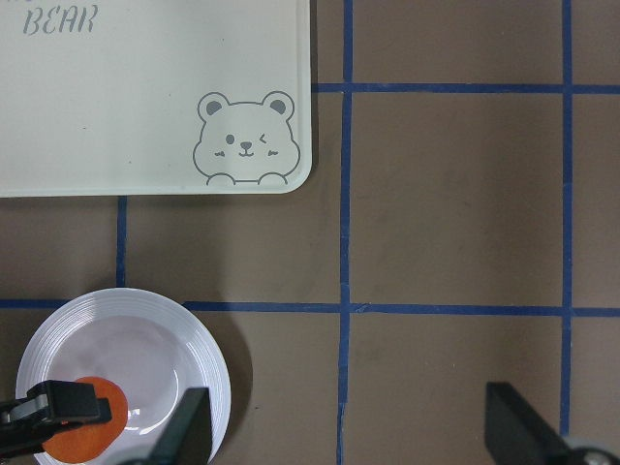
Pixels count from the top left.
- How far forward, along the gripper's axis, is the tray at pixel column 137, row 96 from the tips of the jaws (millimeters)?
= 353
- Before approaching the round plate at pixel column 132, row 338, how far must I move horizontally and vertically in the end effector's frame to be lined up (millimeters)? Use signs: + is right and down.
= [-205, 91]
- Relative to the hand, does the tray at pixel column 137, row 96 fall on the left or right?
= left
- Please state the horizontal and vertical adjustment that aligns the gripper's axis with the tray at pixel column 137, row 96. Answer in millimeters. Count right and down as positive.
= [-204, -169]
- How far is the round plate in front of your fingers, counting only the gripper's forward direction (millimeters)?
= 312
